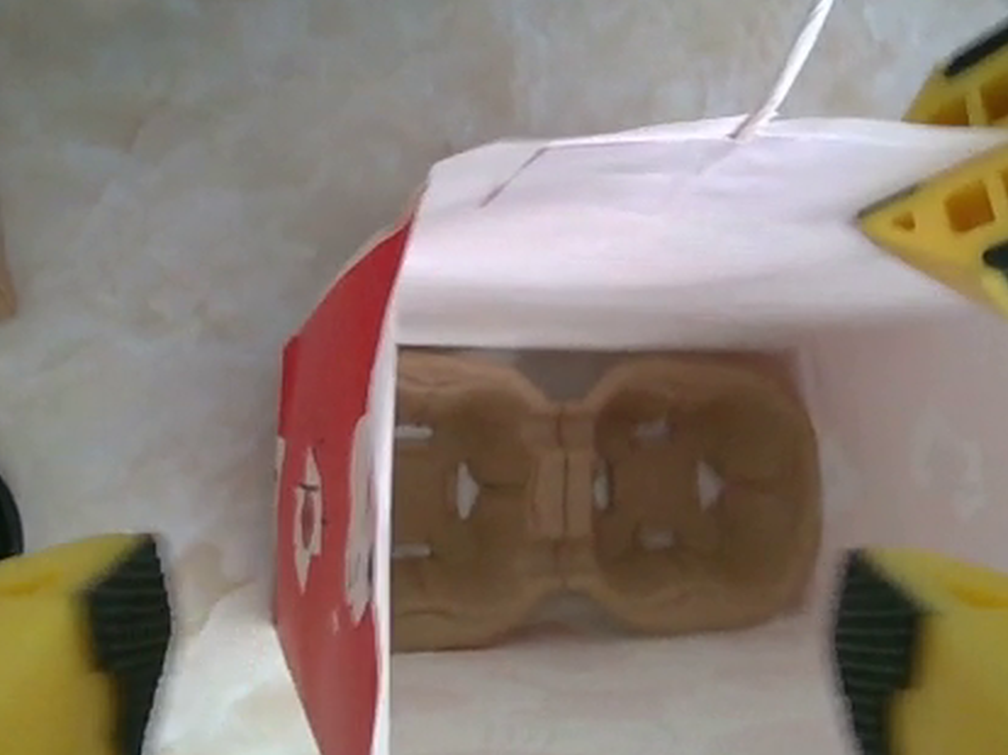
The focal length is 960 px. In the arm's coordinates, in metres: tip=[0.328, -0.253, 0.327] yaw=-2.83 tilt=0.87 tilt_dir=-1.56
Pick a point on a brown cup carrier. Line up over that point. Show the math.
Brown cup carrier: at (597, 488)
Going straight down, the gripper lands at: (358, 595)
Error right in the image ≈ 0.133 m
Error up in the image ≈ 0.043 m
Image right, in the arm's axes = (cos(yaw), sin(yaw)) = (cos(-2.83), sin(-2.83)) = (-0.952, -0.307)
Image up, in the arm's axes = (-sin(yaw), cos(yaw)) = (0.307, -0.952)
Move = error right · image right + error up · image up = 0.133 · (-0.952, -0.307) + 0.043 · (0.307, -0.952) = (-0.113, -0.082) m
Goal = tip + move = (0.328, -0.253) + (-0.113, -0.082) = (0.215, -0.335) m
Length of the move = √((-0.113)² + (-0.082)²) = 0.140 m
Already lined up (within 0.02 m)? 0.140 ≥ 0.02, so no
